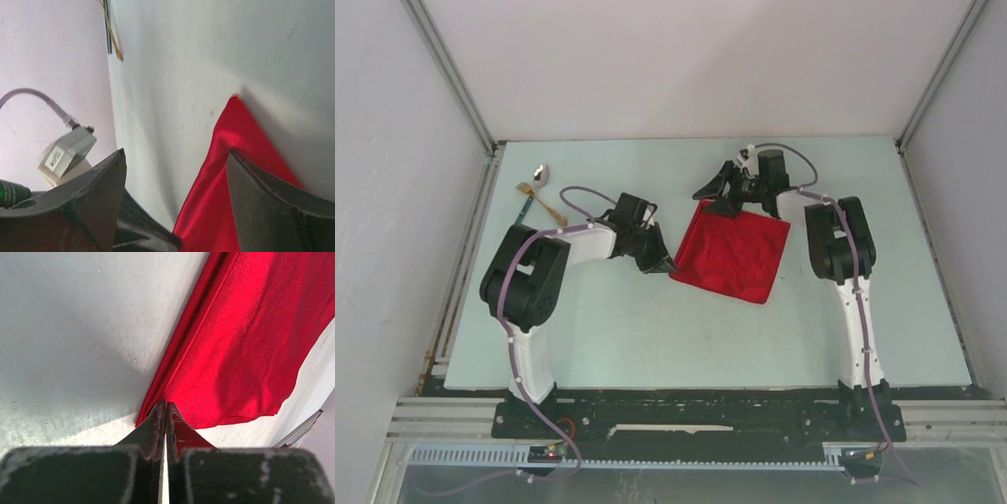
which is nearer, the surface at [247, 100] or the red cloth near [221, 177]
the surface at [247, 100]
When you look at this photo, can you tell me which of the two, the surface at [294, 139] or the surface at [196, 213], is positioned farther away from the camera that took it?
the surface at [196, 213]
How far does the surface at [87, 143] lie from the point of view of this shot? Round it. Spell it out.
twenty-seven centimetres
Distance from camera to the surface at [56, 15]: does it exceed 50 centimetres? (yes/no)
yes
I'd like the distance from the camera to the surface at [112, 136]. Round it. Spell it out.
eighty-five centimetres
